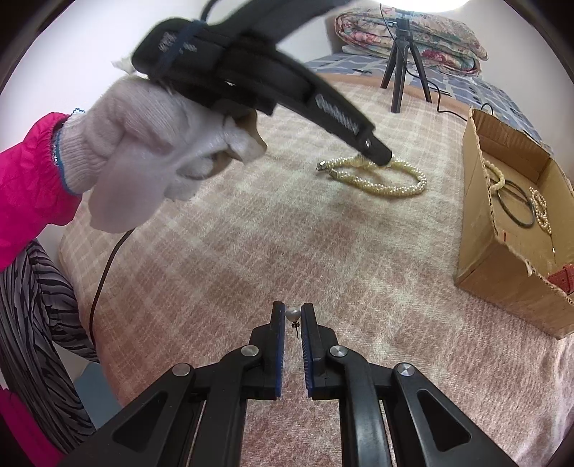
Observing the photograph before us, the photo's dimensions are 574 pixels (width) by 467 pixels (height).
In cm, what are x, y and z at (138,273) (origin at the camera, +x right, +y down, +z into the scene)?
(-16.3, 2.5, 19.9)

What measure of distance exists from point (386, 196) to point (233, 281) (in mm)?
159

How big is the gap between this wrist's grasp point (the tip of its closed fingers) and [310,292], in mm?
32

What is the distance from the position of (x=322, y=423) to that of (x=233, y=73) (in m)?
0.188

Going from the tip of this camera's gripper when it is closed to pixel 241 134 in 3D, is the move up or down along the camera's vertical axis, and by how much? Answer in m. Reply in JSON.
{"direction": "up", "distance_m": 0.098}

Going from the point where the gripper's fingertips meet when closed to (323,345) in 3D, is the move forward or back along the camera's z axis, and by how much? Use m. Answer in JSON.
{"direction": "back", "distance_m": 0.048}

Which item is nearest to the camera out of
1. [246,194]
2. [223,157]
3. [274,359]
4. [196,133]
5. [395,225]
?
[274,359]

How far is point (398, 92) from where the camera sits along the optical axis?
0.280 metres

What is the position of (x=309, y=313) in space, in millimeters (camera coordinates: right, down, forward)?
(10, 30, 102)

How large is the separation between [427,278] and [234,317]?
149 mm

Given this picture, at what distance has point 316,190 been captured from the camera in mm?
209

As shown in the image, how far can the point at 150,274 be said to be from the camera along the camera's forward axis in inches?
7.64

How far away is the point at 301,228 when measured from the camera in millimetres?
188

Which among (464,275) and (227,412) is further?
(464,275)

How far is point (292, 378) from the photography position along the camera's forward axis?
0.416 ft

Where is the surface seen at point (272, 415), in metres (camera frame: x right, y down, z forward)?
(-0.011, 0.108, 0.115)

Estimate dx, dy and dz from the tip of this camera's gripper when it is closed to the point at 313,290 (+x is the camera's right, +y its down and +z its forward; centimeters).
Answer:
(1.7, -0.7, 2.9)

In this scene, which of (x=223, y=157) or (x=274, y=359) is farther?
(x=223, y=157)

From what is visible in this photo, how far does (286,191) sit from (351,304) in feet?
0.415

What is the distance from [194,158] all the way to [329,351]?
0.114 meters

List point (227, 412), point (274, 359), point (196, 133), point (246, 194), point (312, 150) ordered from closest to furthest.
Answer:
point (227, 412) → point (274, 359) → point (196, 133) → point (246, 194) → point (312, 150)

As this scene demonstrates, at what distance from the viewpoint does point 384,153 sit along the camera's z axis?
153mm

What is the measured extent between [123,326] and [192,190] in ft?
0.524

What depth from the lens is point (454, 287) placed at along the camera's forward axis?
135 mm

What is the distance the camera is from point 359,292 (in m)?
0.150

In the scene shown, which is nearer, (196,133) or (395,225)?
(196,133)

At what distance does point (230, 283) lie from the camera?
173 millimetres
